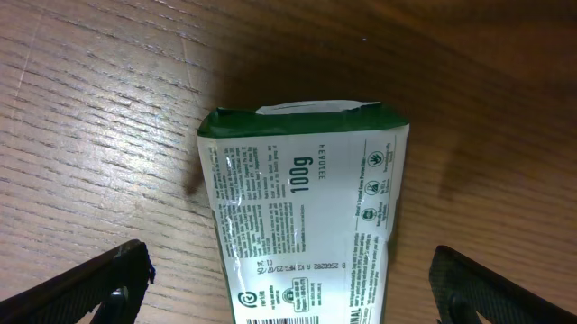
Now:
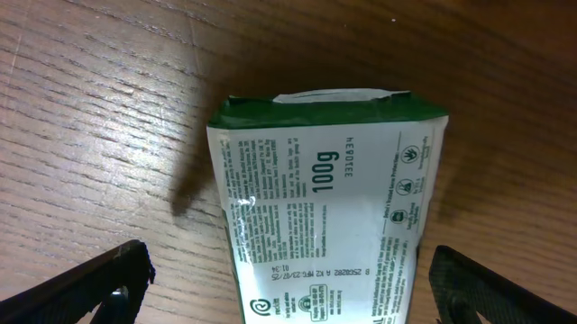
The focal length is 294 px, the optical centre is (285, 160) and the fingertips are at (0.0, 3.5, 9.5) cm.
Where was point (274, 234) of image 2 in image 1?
[258, 231]
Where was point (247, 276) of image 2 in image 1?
[235, 270]
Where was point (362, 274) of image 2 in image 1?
[339, 267]
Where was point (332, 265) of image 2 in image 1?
[311, 259]
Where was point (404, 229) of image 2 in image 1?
[374, 225]
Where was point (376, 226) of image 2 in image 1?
[349, 223]
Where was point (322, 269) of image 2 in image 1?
[302, 263]
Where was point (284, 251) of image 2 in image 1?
[267, 247]
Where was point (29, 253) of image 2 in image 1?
[31, 254]
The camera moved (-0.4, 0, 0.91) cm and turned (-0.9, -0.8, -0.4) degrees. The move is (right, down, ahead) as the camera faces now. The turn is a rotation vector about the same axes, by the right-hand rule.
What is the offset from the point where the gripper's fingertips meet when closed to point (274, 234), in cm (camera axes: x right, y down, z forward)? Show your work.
In image 1: (258, 231)
Lens distortion: small
With the camera's turn undone = (258, 231) rotated by (0.9, 0.8, 0.4) degrees = (262, 226)
Disparity in x = 262 - 274 = -12 px
Pixels from centre = 262 - 285 = -23 px
Depth = (focal length * move right - pixels from centre * move ahead) / disparity = (294 * (-0.4) - (-23) * 0.91) / (-12) = (-117.6 - (-20.93)) / (-12) = -96.67 / (-12) = 8.1 cm
Right of the camera = (x - centre x) * depth / focal length = (274 - 285) * 8.1 / 294 = -0.3 cm
Down from the camera = (y - centre y) * depth / focal length = (234 - 160) * 8.1 / 294 = 2.0 cm
Offset = (right, down, depth) - fingertips = (-0.3, 2.0, 8.1) - (0.0, 3.5, 9.5) = (-0.3, -1.5, -1.4) cm
If I closed now, would that point be between the fingertips? no
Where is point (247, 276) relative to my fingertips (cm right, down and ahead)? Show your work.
In image 1: (235, 270)
Lens distortion: small
With the camera's turn undone = (235, 270) rotated by (0.9, 0.8, 0.4) degrees = (239, 264)
Disparity in y = 264 - 276 = -12 px
Pixels from centre = 264 - 160 = 104 px
Depth = (focal length * move down - pixels from centre * move ahead) / disparity = (294 * 0 - 104 * 0.91) / (-12) = (0 - 94.64) / (-12) = -94.64 / (-12) = 7.9 cm
Right of the camera = (x - centre x) * depth / focal length = (247 - 285) * 7.9 / 294 = -1.0 cm
Down from the camera = (y - centre y) * depth / focal length = (276 - 160) * 7.9 / 294 = 3.1 cm
Offset = (right, down, depth) - fingertips = (-1.0, 3.1, 7.9) - (0.0, 3.5, 9.5) = (-1.0, -0.4, -1.6) cm
If I closed now, would that point be between the fingertips? yes
